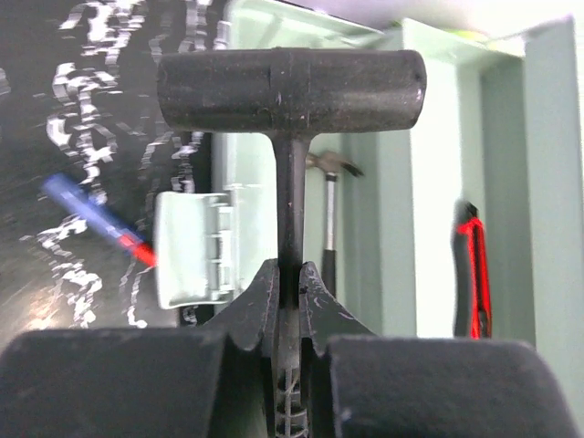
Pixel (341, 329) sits 79 millimeters from the camera.
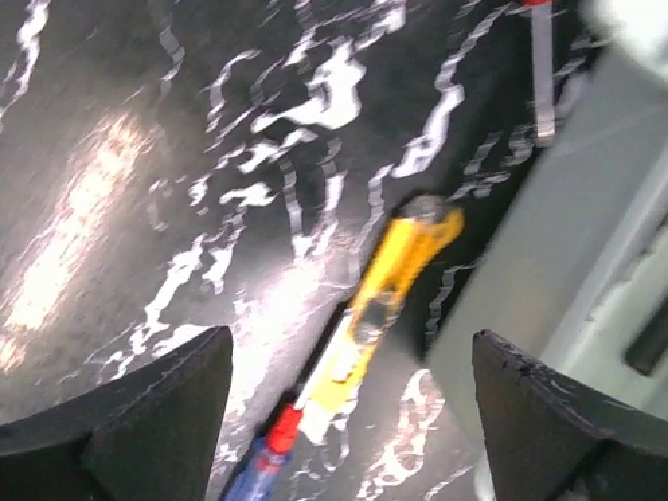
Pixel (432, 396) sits 301 millimeters from the camera.
